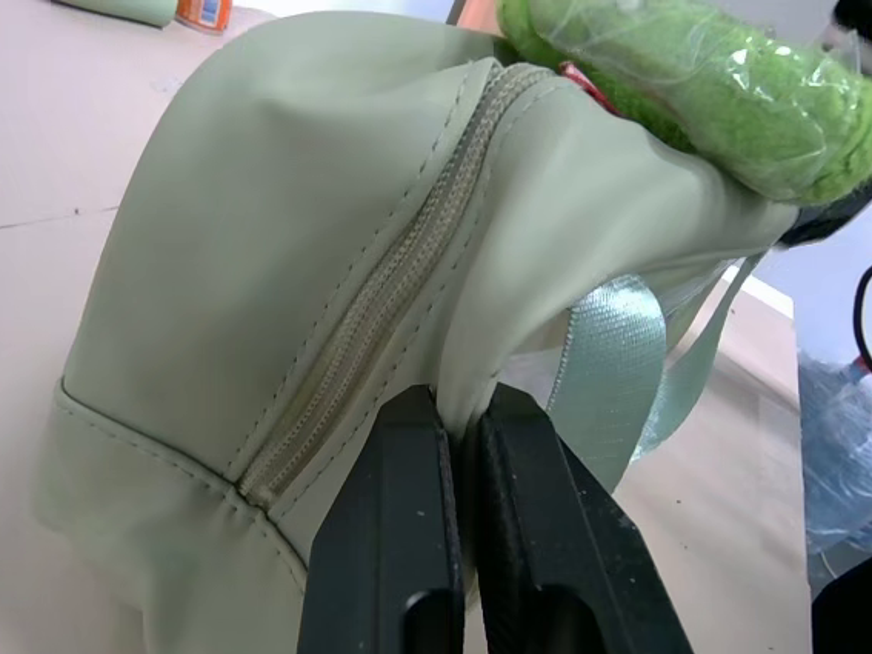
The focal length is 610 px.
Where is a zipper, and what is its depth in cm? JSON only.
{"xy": [336, 377], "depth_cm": 10.9}
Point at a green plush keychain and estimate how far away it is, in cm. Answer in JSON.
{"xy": [769, 108], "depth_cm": 10.4}
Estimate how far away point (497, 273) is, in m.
0.09
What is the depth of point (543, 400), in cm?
10.3
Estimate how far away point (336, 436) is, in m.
0.11
